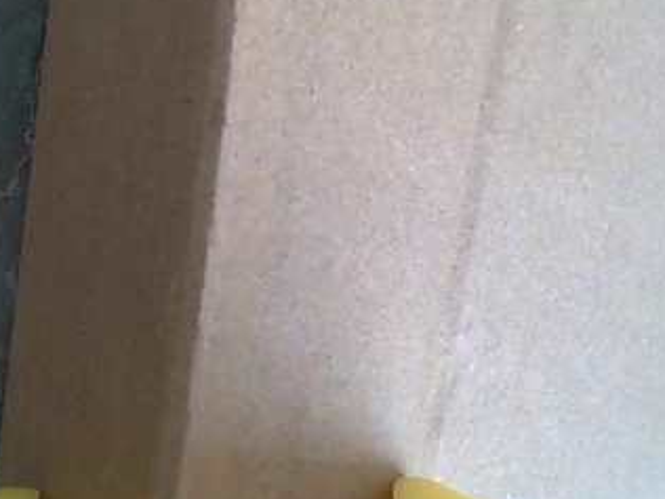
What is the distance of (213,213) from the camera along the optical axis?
68mm

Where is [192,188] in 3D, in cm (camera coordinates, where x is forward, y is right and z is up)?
(6.8, -1.2, 0.5)

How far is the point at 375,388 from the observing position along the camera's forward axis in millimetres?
88

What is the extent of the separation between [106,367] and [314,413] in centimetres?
2.1

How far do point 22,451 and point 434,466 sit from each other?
46mm

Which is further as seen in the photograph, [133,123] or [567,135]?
[567,135]

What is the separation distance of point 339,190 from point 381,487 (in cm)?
3.4

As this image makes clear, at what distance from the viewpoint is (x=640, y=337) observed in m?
0.13

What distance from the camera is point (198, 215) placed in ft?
0.22

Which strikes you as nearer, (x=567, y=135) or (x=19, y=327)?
(x=19, y=327)

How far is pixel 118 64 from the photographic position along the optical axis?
3.01 inches

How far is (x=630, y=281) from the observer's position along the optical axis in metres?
0.13

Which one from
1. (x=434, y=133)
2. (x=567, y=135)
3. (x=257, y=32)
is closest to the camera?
(x=257, y=32)

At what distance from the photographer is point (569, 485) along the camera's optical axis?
0.12 meters

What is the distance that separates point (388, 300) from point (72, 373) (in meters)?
0.03

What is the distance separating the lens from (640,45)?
12.3 centimetres

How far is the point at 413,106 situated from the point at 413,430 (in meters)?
0.04

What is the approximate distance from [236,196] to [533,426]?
2.44 inches

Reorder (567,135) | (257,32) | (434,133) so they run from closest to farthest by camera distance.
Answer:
(257,32)
(434,133)
(567,135)

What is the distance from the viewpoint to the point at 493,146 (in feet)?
0.32

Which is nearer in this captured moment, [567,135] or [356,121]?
[356,121]

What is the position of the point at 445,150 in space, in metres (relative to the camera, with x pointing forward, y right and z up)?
(0.092, 0.012, 0.011)

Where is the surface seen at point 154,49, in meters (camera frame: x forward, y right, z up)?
(0.072, -0.016, 0.018)
